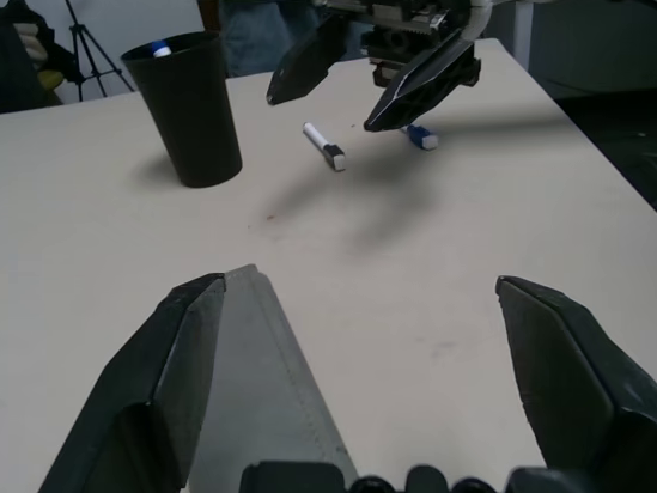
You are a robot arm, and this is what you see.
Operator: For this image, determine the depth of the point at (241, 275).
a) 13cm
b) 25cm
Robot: b)
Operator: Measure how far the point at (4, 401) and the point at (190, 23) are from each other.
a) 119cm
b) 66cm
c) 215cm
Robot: c)
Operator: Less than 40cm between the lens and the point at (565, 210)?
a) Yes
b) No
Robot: a)
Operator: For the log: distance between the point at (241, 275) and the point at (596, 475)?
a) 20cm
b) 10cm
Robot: a)
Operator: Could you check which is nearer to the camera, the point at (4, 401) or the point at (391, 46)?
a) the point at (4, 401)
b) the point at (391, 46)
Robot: a)
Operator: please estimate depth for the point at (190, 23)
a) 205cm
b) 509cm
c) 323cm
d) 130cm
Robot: a)
